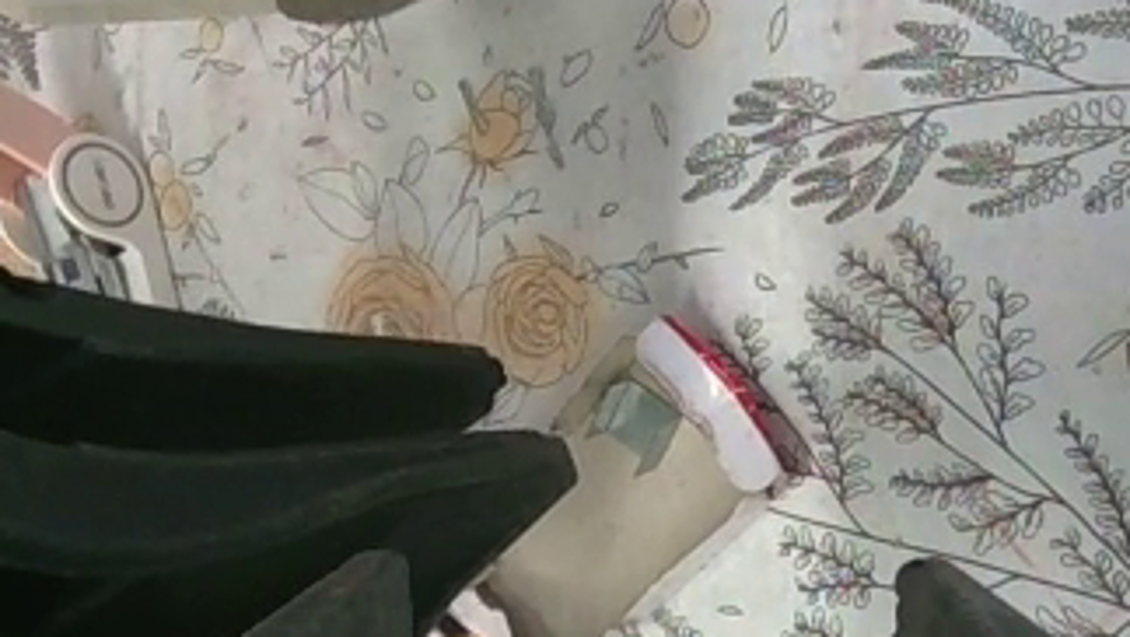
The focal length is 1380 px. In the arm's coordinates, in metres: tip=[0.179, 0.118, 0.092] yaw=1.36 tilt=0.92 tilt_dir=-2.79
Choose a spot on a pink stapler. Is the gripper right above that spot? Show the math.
Pink stapler: pixel (78, 190)
Spot straight below the gripper: (976, 469)
Gap right in the image ≈ -0.212 m
Gap up in the image ≈ 0.049 m
Image right, in the arm's axes = (cos(yaw), sin(yaw)) = (cos(1.36), sin(1.36)) = (0.209, 0.978)
Image up, in the arm's axes = (-sin(yaw), cos(yaw)) = (-0.978, 0.209)
Move = gap right × image right + gap up × image up = -0.212 × (0.209, 0.978) + 0.049 × (-0.978, 0.209) = (-0.092, -0.197) m
New position = tip + move = (0.179, 0.118) + (-0.092, -0.197) = (0.087, -0.079) m
Length of the move = √((-0.092)² + (-0.197)²) = 0.217 m
Lined up (within 0.02 m)? 0.217 ≥ 0.02, so no
